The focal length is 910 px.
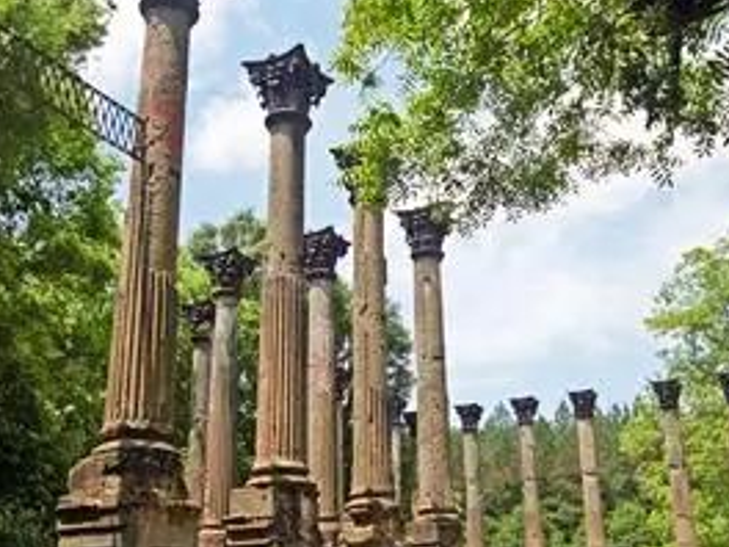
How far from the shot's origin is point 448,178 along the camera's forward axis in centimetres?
939

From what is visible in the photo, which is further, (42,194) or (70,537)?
(42,194)

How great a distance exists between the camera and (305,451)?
14781mm

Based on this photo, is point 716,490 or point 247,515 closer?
point 247,515

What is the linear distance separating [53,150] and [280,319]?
533cm

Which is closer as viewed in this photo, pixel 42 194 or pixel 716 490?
pixel 42 194

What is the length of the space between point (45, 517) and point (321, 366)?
241 inches

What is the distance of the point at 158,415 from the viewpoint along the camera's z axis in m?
11.3

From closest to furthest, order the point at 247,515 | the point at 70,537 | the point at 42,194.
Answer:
1. the point at 70,537
2. the point at 247,515
3. the point at 42,194

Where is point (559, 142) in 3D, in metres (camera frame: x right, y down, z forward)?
(1.87, -1.24, 8.71)

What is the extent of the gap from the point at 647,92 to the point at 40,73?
300 inches

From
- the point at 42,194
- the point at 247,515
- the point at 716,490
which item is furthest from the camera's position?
the point at 716,490

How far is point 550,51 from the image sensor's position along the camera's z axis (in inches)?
280

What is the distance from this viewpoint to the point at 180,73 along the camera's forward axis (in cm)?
1324

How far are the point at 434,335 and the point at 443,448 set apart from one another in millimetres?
2966

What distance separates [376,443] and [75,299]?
633cm

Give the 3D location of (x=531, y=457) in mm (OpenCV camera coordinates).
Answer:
(7087, 7818, 37944)

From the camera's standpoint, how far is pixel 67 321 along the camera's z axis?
55.9 ft

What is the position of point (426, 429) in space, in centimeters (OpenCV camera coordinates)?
(148, 372, 2131)

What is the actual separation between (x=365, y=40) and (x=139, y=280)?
5159 millimetres

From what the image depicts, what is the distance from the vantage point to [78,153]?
1716 centimetres

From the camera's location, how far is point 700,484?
36.2 meters

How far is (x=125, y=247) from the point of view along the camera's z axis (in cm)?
1233
